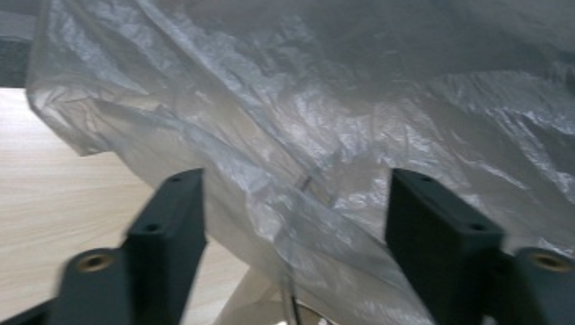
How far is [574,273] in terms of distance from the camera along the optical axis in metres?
0.063

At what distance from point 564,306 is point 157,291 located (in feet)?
0.227

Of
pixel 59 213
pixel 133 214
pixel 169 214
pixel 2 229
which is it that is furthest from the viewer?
pixel 133 214

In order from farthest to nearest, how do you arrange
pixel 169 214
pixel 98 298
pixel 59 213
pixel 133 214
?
pixel 133 214 > pixel 59 213 > pixel 169 214 > pixel 98 298

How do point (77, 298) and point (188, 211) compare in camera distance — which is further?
point (188, 211)

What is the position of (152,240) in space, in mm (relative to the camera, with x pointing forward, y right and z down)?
(66, -26, 15)

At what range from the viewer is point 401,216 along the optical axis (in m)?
0.094

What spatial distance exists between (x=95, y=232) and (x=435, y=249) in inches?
9.40

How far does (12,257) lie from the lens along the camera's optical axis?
0.209 m

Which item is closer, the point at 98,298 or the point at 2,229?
the point at 98,298

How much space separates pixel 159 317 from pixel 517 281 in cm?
6.8

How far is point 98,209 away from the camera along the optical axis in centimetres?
25.8

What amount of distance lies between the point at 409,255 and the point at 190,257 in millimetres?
54

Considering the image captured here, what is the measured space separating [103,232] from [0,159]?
3.75 inches

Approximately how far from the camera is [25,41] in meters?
1.267

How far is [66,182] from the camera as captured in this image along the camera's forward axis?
260 millimetres

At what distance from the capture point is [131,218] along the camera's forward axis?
26.5 centimetres

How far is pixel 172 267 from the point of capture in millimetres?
70

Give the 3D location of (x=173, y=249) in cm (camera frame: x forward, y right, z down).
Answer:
(6.9, -2.3, 1.7)

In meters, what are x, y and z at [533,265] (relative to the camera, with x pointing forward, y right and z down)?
(0.065, 0.044, 0.018)

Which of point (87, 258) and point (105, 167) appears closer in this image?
point (87, 258)

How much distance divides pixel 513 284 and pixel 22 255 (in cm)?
25.8

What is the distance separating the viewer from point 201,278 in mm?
259
